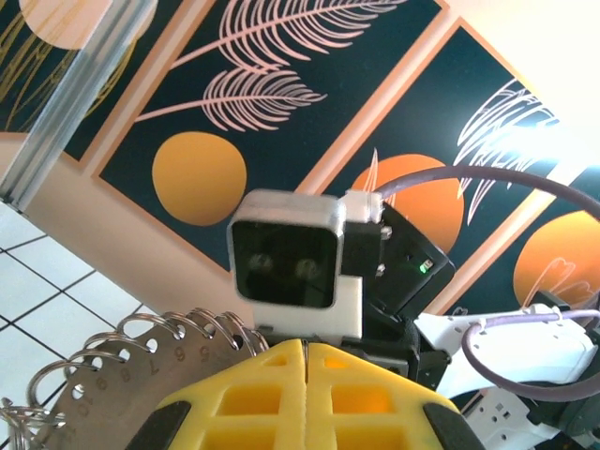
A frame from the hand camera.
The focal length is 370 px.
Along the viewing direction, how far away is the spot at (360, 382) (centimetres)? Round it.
7 centimetres
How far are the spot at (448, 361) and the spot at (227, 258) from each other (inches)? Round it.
21 inches
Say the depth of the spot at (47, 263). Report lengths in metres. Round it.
0.58 metres
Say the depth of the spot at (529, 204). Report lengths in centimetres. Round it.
70 centimetres
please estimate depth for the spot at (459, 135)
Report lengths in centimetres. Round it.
67 centimetres
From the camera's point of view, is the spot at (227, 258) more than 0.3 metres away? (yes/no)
Yes
